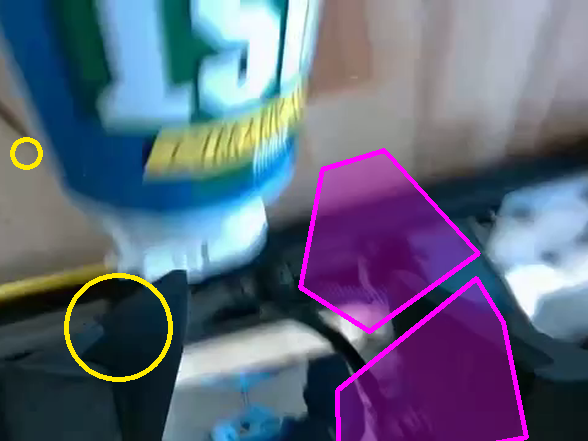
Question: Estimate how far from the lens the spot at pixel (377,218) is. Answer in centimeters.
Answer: about 18.7 cm

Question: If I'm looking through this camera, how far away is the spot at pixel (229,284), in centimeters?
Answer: about 18.2 cm

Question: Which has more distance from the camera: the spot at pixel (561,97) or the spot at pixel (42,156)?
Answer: the spot at pixel (561,97)

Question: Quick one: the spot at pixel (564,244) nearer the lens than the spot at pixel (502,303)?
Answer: no

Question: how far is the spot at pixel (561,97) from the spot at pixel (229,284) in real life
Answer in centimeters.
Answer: about 16.2 cm

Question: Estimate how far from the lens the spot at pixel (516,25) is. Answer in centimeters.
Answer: about 14.3 cm

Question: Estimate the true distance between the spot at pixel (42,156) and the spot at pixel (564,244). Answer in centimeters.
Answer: about 24.4 cm

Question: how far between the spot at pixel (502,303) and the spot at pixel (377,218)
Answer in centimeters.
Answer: about 6.0 cm

